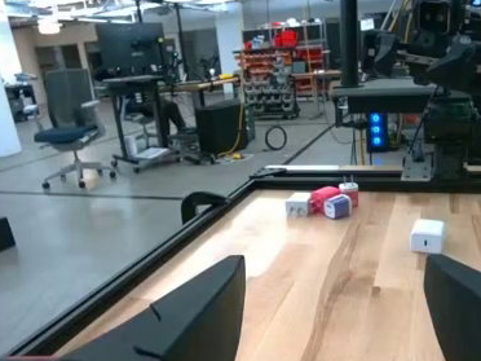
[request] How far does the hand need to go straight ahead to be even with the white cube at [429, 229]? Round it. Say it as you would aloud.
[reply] thirty-eight centimetres
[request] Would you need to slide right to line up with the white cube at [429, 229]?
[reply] yes
